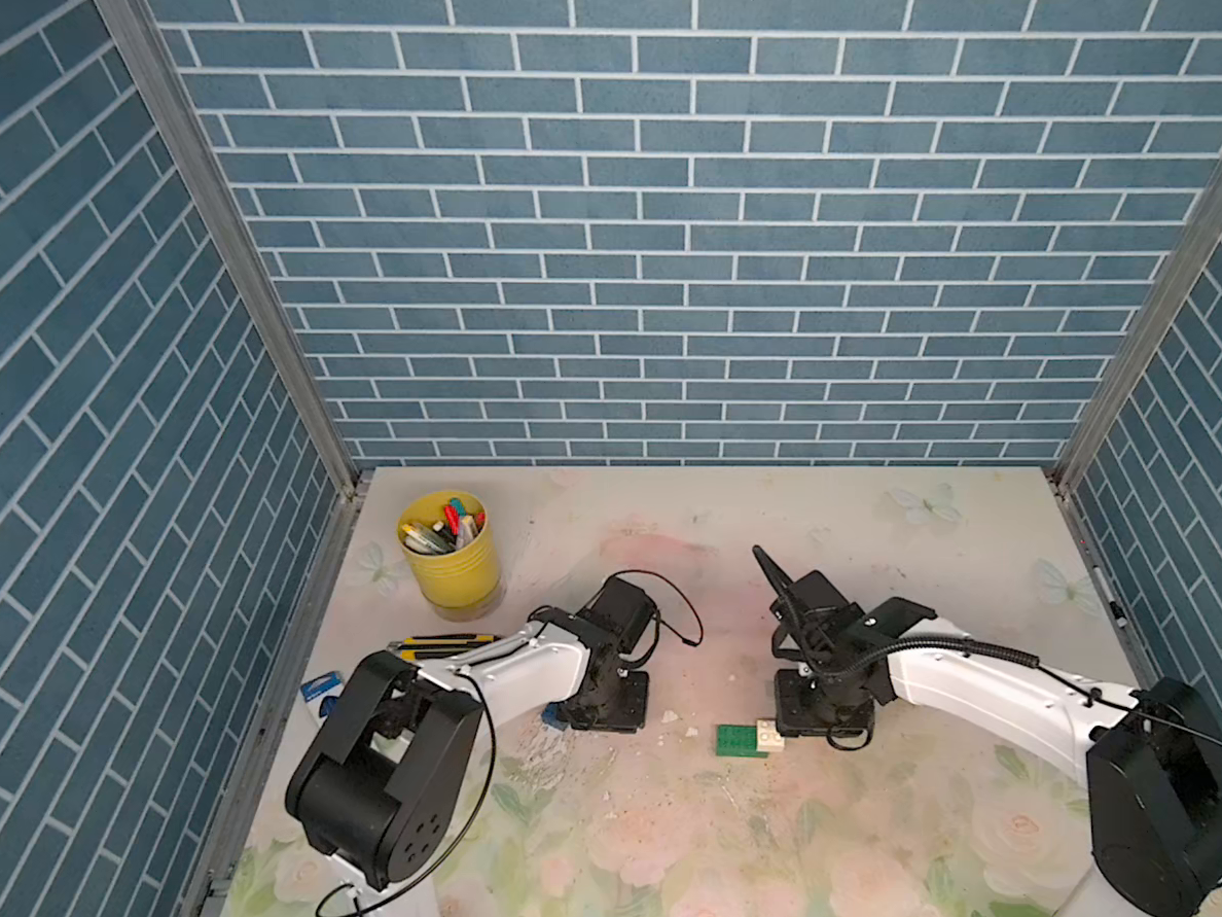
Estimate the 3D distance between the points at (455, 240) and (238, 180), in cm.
25.2
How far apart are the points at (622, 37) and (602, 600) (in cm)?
58.4
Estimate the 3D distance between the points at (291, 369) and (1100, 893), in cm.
112.2
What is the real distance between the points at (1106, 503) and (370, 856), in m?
1.141
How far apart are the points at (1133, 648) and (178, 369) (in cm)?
129.6
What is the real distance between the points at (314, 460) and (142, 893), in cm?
63.3
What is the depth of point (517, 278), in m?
0.997
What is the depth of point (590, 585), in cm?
109.4
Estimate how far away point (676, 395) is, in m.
1.152
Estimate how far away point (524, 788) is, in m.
0.902
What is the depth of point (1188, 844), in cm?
46.4
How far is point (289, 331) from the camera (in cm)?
104.9
